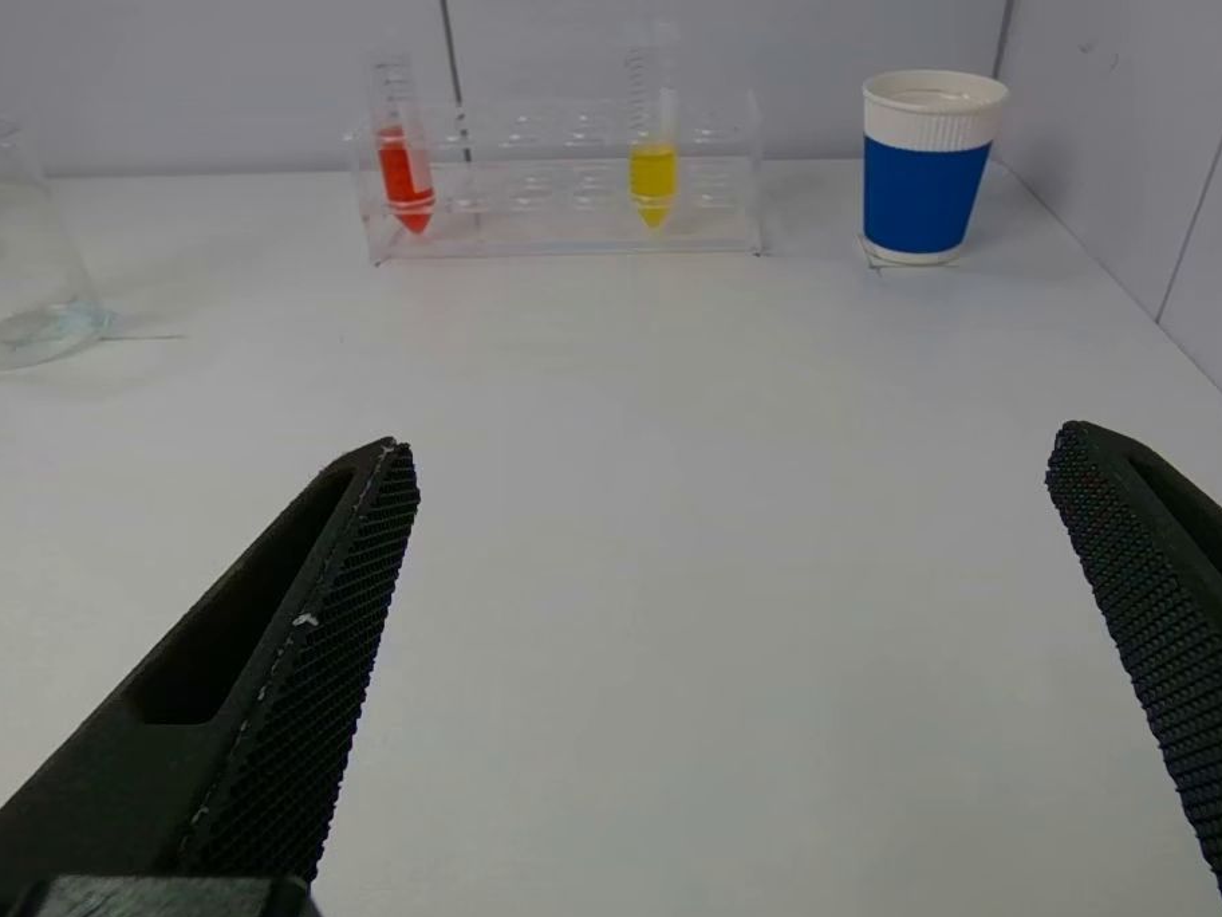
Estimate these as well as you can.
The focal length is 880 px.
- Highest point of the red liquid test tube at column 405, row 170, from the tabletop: 66 millimeters.
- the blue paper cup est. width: 63 millimeters.
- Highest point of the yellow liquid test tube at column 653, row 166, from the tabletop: 57 millimeters.
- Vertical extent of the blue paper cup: 89 millimeters.
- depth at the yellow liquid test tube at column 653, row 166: 501 millimeters.
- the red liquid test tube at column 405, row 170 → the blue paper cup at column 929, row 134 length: 290 millimeters.
